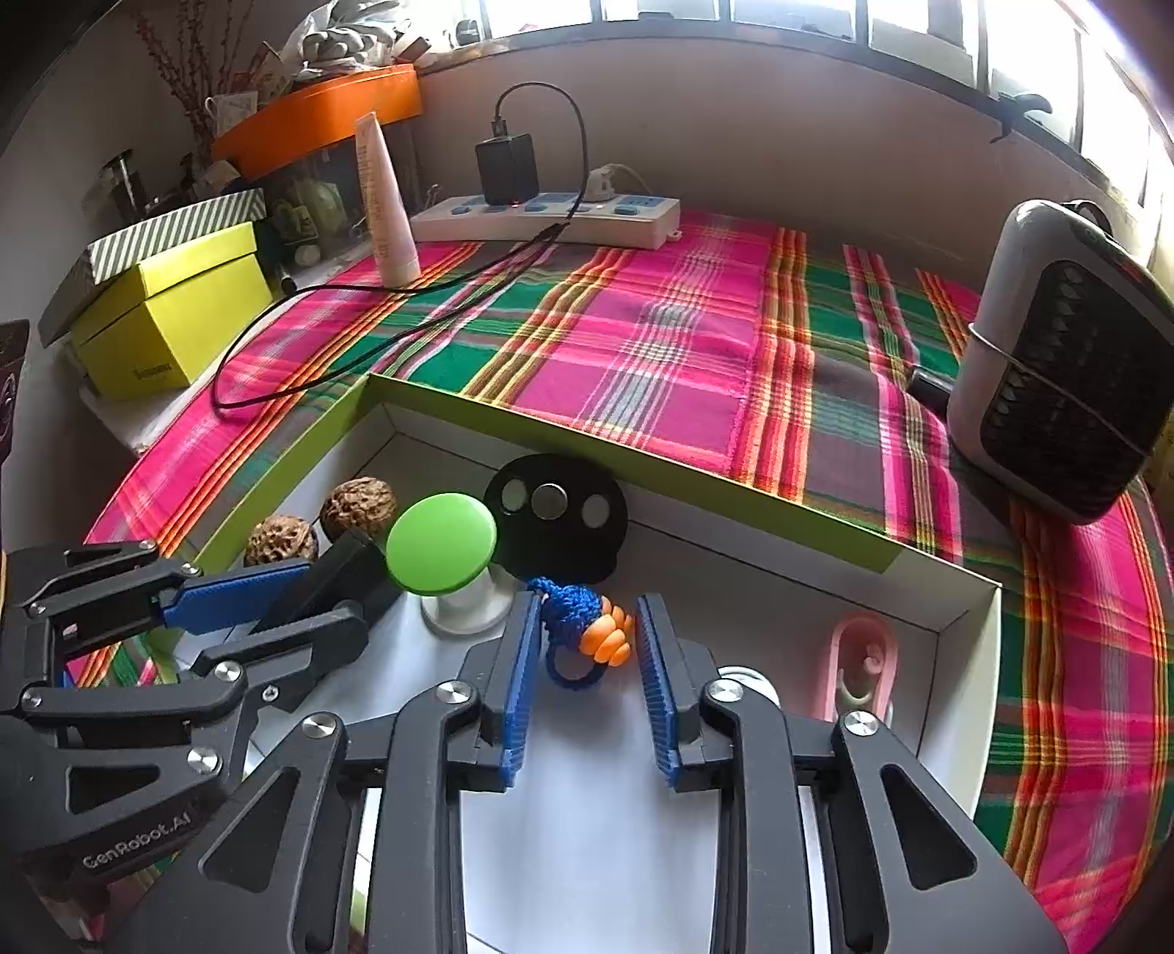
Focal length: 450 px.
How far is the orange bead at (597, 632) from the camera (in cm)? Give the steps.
True size ~ 1.2 cm
Opposite edges: (581, 652), (611, 617)
Apparent size = sqrt((611 - 581)**2 + (652 - 617)**2) = 46 px
Depth = focal length * true size / apparent size = 450 * 1.2 / 46 = 11.7 cm
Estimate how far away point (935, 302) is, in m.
0.260
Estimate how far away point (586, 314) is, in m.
0.244
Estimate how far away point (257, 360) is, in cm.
26.9
